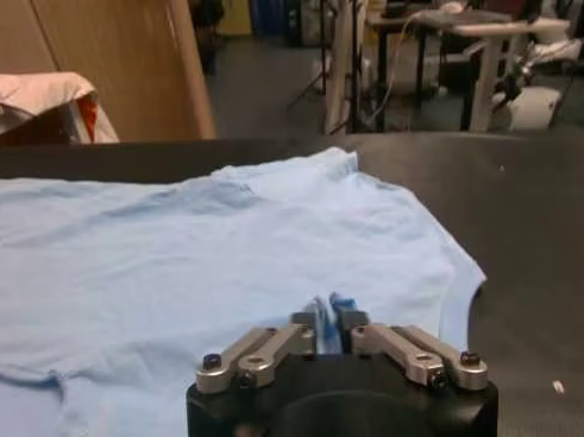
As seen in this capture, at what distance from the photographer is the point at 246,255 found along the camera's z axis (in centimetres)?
32.8

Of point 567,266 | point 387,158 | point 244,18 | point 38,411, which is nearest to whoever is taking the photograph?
point 38,411

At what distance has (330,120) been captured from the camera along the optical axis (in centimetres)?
255.0

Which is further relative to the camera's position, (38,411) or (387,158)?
(387,158)

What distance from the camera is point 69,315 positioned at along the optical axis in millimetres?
286

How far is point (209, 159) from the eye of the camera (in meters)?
0.505

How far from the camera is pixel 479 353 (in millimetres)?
229

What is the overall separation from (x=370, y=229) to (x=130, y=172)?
0.316m

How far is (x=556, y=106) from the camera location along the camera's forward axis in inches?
93.91

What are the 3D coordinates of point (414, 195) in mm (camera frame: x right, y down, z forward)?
(124, -23, 390)

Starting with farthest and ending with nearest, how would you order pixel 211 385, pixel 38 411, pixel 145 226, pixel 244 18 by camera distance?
pixel 244 18, pixel 145 226, pixel 38 411, pixel 211 385

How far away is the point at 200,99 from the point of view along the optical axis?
156.2 centimetres

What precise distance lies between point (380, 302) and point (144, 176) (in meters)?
0.337

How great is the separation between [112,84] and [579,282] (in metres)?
1.891

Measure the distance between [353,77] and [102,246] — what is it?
6.313 ft

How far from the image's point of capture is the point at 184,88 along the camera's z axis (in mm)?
1885

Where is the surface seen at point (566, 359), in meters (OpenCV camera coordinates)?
(0.161, 0.083, 0.219)

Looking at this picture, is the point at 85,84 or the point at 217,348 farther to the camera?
the point at 85,84

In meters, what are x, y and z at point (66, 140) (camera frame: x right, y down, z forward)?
(-0.668, -0.230, 1.186)

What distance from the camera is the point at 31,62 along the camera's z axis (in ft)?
5.619

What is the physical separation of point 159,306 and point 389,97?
3353 mm

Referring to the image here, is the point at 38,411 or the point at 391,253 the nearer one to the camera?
the point at 38,411

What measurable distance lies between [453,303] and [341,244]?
10.5 cm
